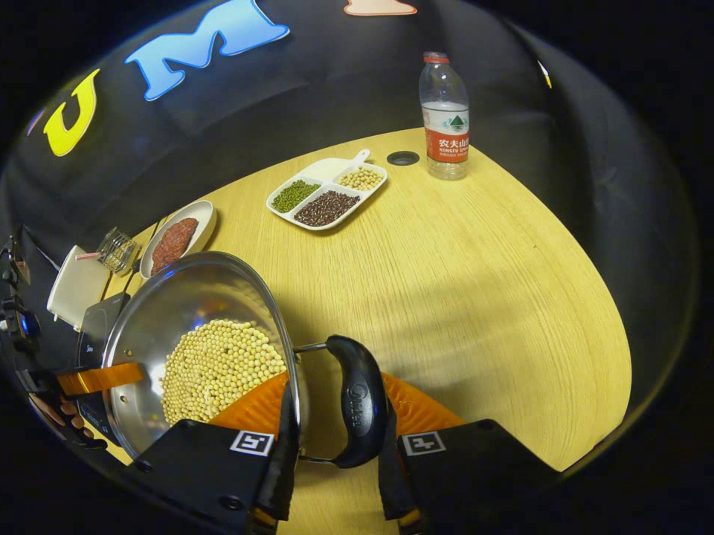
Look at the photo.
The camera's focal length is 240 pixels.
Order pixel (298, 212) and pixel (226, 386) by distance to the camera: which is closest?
pixel (226, 386)
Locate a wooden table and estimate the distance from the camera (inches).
(491, 282), 8.0 inches
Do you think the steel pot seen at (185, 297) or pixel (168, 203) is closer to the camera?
steel pot seen at (185, 297)
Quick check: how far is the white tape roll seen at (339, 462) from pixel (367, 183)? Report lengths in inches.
No white tape roll in this image
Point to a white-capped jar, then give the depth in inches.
Not in this picture
